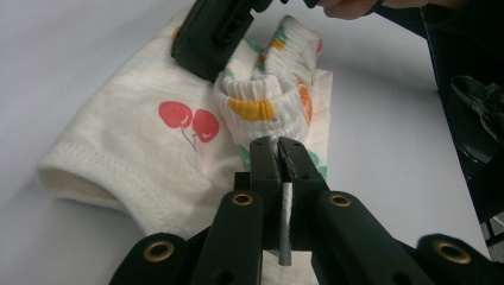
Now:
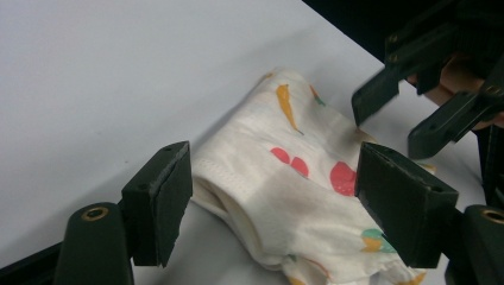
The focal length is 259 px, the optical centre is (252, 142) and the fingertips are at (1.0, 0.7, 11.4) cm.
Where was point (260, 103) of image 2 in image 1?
[147, 56]
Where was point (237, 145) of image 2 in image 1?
[106, 115]
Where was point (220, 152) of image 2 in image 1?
[83, 129]
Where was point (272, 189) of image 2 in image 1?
[157, 160]
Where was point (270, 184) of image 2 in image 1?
[153, 155]
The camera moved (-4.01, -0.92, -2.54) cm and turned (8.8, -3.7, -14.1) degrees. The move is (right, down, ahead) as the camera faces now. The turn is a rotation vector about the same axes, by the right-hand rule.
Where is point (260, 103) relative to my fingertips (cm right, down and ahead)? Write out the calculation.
In image 1: (147, 56)
Lens distortion: small
Without the rotation = (147, 56) rotated by (-8.8, 3.7, 14.1) degrees = (188, 80)
Disparity in x = 188 − 260 = -72 px
Pixels from centre = 188 − 252 = -64 px
Depth = (focal length × move right − pixels from centre × move ahead) ÷ disparity = (259 × (-4.01) − (-64) × (-2.54)) ÷ (-72) = (-1038.59 − 162.56) ÷ (-72) = -1201.15 ÷ (-72) = 16.7 cm
Right of the camera = (x − centre x) × depth ÷ focal length = (260 − 252) × 16.7 ÷ 259 = 0.5 cm
Down from the camera = (y − centre y) × depth ÷ focal length = (103 − 142) × 16.7 ÷ 259 = -2.5 cm
From the fingertips = (right, down, depth) − fingertips = (0.5, -2.5, 16.7) − (1.0, 0.7, 11.4) = (-0.5, -3.2, 5.3) cm
Would the fingertips close on that exact spot? no
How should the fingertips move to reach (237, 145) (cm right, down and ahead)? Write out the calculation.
In image 1: (106, 115)
Lens distortion: small
Without the rotation = (106, 115) rotated by (-8.8, 3.7, 14.1) degrees = (135, 124)
Disparity in x = 135 − 237 = -102 px
Pixels from centre = 135 − 252 = -117 px
Depth = (focal length × move right − pixels from centre × move ahead) ÷ disparity = (259 × (-4.01) − (-117) × (-2.54)) ÷ (-102) = (-1038.59 − 297.18) ÷ (-102) = -1335.77 ÷ (-102) = 13.1 cm
Right of the camera = (x − centre x) × depth ÷ focal length = (237 − 252) × 13.1 ÷ 259 = -0.8 cm
Down from the camera = (y − centre y) × depth ÷ focal length = (145 − 142) × 13.1 ÷ 259 = 0.2 cm
From the fingertips = (right, down, depth) − fingertips = (-0.8, 0.2, 13.1) − (1.0, 0.7, 11.4) = (-1.8, -0.5, 1.7) cm
Would the fingertips close on that exact spot? no
